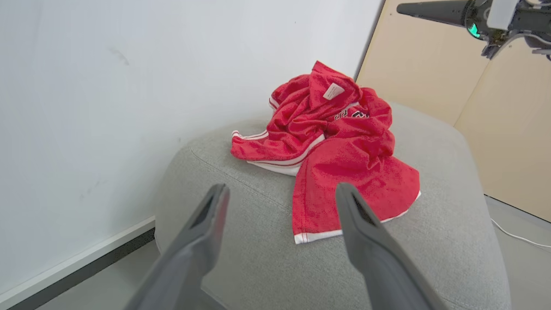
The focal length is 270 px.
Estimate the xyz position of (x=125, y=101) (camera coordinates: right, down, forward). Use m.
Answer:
(-0.260, -0.093, 0.462)

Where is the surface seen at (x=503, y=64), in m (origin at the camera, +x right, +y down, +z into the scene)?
(0.993, -0.396, 1.146)

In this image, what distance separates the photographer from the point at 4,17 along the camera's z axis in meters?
0.290

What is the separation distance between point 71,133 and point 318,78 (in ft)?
1.280

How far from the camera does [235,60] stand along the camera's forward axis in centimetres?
66.5

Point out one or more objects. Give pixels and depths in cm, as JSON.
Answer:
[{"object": "seat", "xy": [454, 260], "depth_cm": 32.1}, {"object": "clothing", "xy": [340, 153], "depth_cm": 35.4}]

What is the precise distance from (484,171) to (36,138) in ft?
5.400

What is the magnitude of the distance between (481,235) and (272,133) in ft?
1.122

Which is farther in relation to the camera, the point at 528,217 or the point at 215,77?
the point at 528,217

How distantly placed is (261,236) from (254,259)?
1.42 inches

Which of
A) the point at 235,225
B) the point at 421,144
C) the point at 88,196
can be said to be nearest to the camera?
the point at 235,225

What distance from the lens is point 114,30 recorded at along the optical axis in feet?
1.318

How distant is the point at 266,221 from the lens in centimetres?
36.0

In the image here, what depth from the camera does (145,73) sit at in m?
0.474

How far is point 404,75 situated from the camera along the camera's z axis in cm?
137.3

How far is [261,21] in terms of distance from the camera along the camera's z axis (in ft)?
2.261

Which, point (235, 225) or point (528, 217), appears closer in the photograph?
point (235, 225)

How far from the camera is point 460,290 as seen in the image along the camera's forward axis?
29.7 cm
